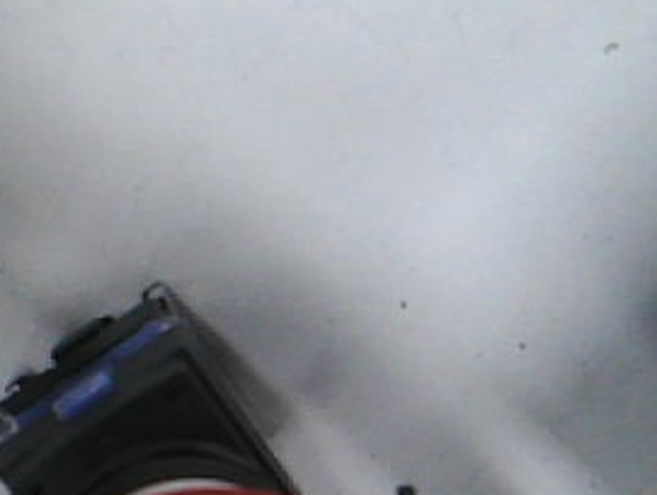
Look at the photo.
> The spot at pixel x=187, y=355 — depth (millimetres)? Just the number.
153
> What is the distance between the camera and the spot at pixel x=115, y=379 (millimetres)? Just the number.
155
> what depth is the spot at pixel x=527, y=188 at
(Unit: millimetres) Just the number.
188
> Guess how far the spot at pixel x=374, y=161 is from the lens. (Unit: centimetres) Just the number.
18.2
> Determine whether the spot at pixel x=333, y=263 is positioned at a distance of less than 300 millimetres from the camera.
yes
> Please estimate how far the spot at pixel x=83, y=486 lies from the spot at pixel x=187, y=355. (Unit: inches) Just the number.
0.9
